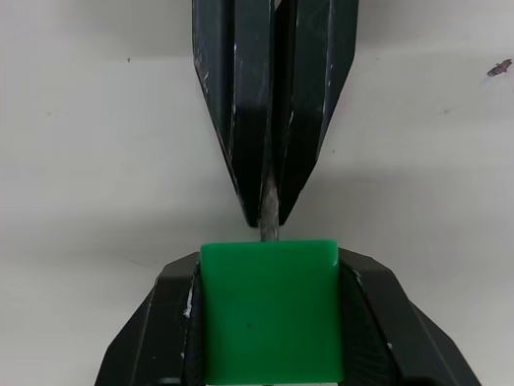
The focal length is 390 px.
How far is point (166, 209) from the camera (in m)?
0.101
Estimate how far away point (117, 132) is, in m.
0.101
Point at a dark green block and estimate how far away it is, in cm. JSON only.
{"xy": [269, 292], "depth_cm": 7.9}
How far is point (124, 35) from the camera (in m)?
0.099
